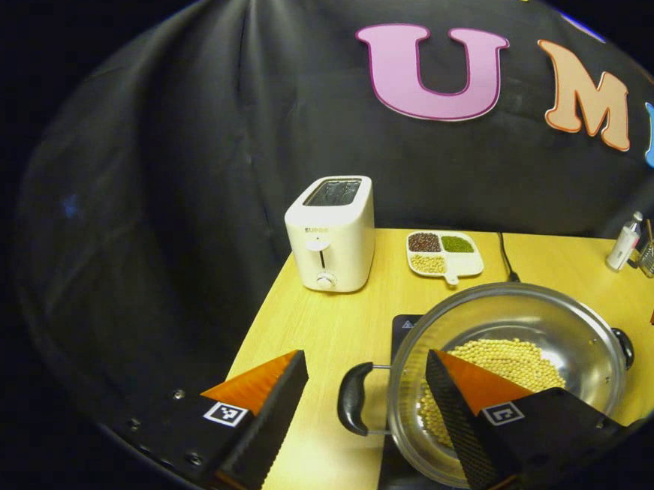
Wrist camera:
Q1. depth check: the surface at 318,225 beyond the surface at 478,251? (Y/N)
A1. N.

Q2. Camera distance of the wooden table at 328,324?
A2. The wooden table at 328,324 sits about 36.0 cm away.

Q3. how much deeper in the frame is the white toaster at 330,234 than the surface at 302,423
A3. The white toaster at 330,234 is 13.2 cm farther back.

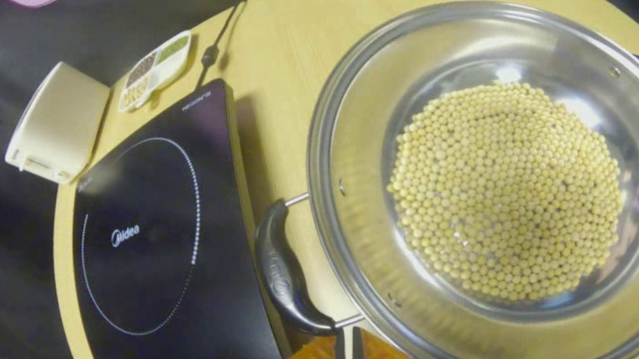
Q4. depth check: the black induction cooktop at 160,232 beyond the surface at 228,1? (Y/N)
A4. N.

Q5. Camera distance of the surface at 527,266?
A5. The surface at 527,266 sits about 15.2 cm away.

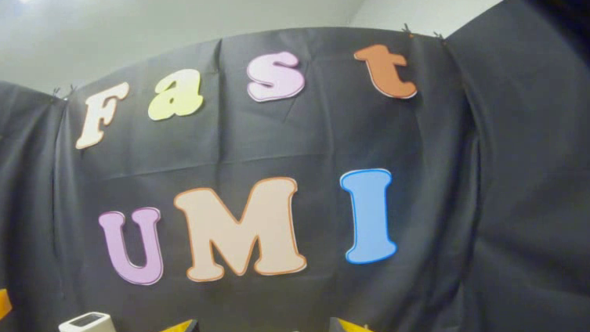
Q6. depth check: the surface at 426,77 beyond the surface at 262,246? (Y/N)
A6. Y.

Q7. Camera distance of the surface at 123,257?
A7. The surface at 123,257 sits about 62.5 cm away.

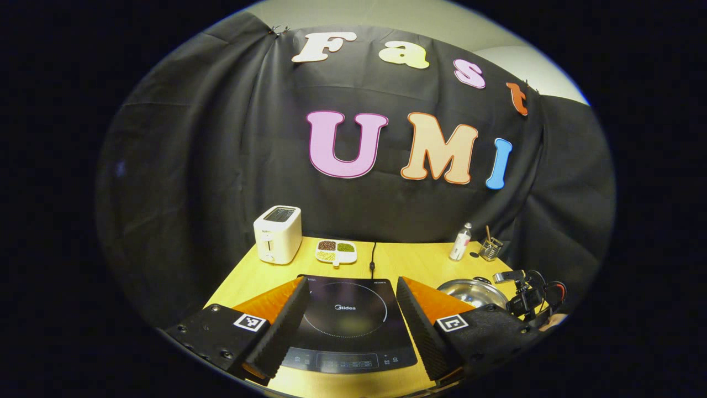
Q8. Camera distance of the light wooden table at 420,260?
A8. The light wooden table at 420,260 sits about 64.7 cm away.

